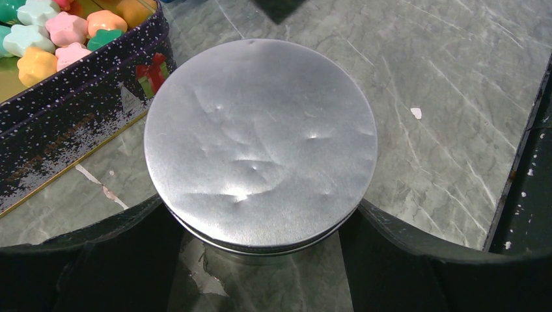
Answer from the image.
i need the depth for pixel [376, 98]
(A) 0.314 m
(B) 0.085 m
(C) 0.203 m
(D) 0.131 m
C
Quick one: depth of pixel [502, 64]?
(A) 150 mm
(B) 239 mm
B
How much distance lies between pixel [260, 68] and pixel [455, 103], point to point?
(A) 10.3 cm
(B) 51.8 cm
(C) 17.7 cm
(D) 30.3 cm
C
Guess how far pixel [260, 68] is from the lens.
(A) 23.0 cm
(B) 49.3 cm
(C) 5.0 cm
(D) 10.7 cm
D
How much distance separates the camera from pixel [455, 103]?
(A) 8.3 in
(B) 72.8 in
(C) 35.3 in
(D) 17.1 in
A
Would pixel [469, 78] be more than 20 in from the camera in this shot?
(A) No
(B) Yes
A
